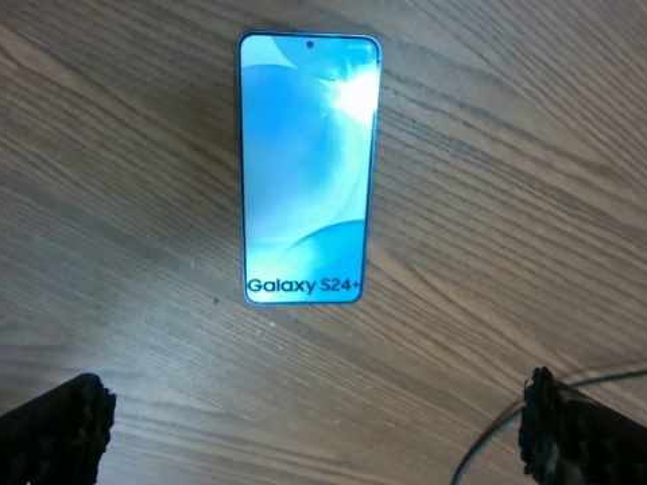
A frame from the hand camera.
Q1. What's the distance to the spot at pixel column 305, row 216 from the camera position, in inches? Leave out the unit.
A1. 10.3

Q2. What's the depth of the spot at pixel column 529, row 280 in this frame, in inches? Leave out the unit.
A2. 11.9

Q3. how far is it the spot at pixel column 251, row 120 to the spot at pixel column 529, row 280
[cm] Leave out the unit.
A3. 21.4

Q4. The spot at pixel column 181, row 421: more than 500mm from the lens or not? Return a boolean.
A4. false

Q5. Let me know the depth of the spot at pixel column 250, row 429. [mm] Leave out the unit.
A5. 326

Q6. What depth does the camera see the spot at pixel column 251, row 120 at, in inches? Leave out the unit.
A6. 9.4

